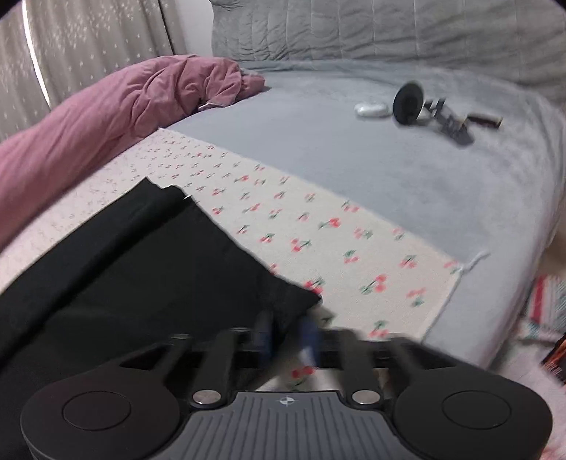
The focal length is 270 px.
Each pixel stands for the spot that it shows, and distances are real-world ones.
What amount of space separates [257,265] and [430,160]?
0.765 ft

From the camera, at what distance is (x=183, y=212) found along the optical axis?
27.9 centimetres

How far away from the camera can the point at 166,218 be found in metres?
0.272

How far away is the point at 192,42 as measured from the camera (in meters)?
1.716

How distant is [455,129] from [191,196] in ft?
1.180

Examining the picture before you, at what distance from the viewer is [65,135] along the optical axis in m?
0.508

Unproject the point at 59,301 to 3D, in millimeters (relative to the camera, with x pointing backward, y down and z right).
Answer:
(-203, 64, -225)

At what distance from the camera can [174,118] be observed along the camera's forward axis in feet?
2.255

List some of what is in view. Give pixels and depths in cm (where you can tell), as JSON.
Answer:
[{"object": "pants", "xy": [146, 272], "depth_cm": 20.4}, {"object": "black stand", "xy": [428, 111]}, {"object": "grey bedspread", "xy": [395, 170], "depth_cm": 27.3}, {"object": "white case", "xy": [371, 110], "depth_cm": 41.3}]

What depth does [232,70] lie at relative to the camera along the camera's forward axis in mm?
686

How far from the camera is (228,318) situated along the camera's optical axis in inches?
6.04

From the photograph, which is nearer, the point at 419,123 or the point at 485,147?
the point at 485,147

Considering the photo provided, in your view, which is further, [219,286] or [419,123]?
[419,123]

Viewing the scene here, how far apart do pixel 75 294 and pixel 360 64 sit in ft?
2.675

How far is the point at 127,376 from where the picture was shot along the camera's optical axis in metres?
0.057

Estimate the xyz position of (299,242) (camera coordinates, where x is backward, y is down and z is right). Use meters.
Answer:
(-0.213, 0.010, 0.013)

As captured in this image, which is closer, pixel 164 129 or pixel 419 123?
pixel 419 123

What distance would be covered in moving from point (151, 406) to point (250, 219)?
207mm
